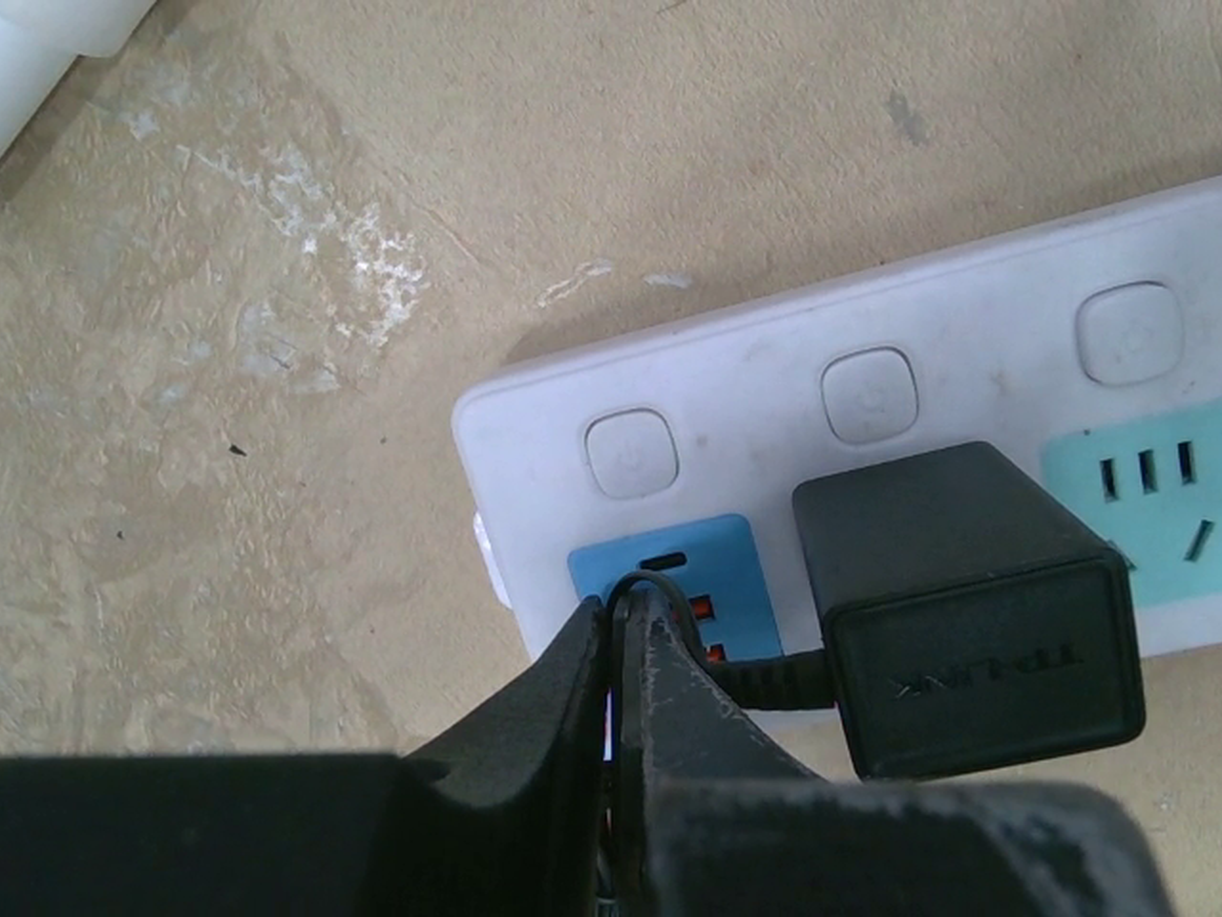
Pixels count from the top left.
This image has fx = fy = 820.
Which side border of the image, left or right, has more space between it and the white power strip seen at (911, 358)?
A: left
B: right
A: left
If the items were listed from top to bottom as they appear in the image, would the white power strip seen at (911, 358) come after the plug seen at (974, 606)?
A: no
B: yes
A: no
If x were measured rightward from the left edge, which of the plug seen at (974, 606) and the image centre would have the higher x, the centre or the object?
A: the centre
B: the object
B: the object
